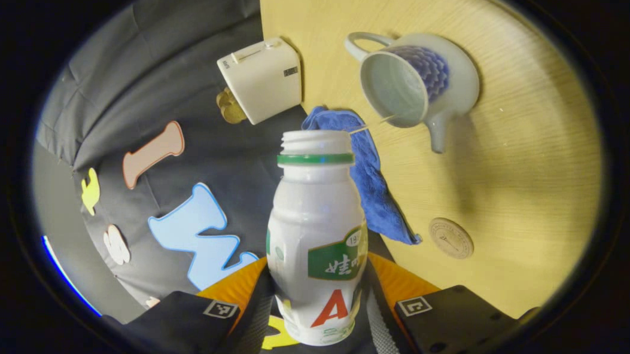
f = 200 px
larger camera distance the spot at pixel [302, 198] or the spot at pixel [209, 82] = spot at pixel [209, 82]
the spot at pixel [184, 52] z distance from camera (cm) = 43.1
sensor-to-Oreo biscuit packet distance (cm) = not found
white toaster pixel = [262, 78]
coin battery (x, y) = not in the image
